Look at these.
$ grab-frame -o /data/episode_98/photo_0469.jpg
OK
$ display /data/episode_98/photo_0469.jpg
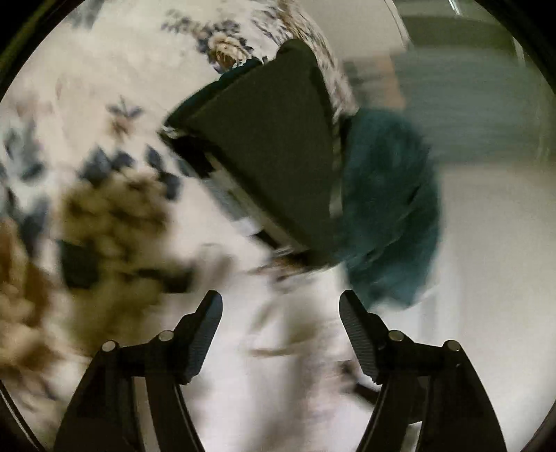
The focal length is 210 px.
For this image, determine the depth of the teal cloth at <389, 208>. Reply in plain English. The camera is 55.7 cm from the teal cloth at <389, 208>.
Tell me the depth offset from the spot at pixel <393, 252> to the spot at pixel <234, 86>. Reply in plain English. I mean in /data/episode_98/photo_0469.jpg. -50.6 cm.
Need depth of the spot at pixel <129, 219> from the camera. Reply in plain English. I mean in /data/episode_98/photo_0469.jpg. 13.4 cm, roughly.
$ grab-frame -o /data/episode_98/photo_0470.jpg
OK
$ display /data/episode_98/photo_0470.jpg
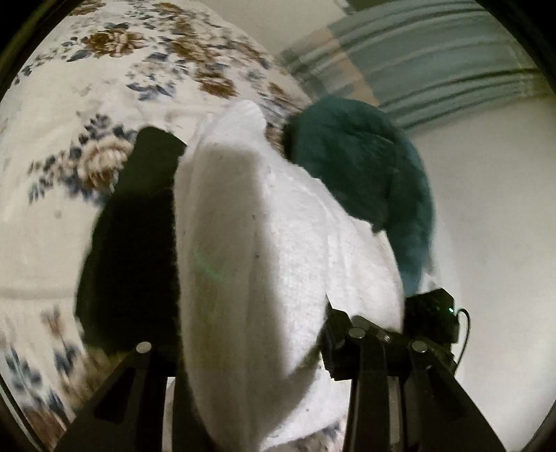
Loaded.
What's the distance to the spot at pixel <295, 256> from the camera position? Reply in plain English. I'd say 11.3 cm.
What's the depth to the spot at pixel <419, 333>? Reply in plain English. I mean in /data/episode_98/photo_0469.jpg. The depth is 71.5 cm.
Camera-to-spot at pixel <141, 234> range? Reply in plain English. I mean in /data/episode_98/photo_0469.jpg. 14.3 cm from the camera.
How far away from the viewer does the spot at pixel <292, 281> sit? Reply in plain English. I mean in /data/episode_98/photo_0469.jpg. Somewhere near 32.7 cm.
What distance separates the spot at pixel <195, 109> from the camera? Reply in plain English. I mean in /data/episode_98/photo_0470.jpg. It's roughly 36.2 cm from the lens.
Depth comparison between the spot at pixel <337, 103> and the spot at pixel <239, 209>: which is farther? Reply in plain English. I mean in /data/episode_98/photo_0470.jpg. That's the spot at pixel <337, 103>.
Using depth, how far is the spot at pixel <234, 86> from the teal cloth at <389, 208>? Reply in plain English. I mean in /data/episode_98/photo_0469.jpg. It comes to 54.7 cm.
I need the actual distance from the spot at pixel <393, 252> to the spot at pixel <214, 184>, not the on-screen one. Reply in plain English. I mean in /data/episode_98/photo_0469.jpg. Roughly 64.2 cm.
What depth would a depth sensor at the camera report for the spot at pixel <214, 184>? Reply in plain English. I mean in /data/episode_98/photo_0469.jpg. About 20.5 cm.
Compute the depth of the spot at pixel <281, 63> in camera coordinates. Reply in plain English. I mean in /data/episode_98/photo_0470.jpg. Around 83.4 cm.
